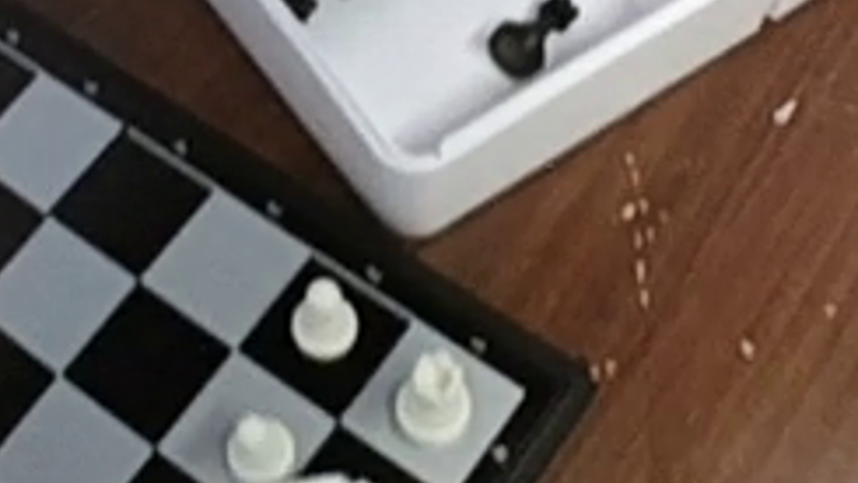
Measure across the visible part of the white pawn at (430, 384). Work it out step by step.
Actual size ≈ 2.3 cm
Endpoints: (430, 351), (430, 446)
Size in pixels = 446 - 351 = 95 px
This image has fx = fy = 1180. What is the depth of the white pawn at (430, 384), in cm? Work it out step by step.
Depth = focal length · actual size / size in pixels = 1180 · 2.3 / 95 = 28.6 cm
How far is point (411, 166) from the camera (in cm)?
28.1
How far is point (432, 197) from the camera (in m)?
0.295
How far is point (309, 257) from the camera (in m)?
0.300
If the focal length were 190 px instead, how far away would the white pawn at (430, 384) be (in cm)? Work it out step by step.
Depth = focal length · actual size / size in pixels = 190 · 2.3 / 95 = 4.6 cm
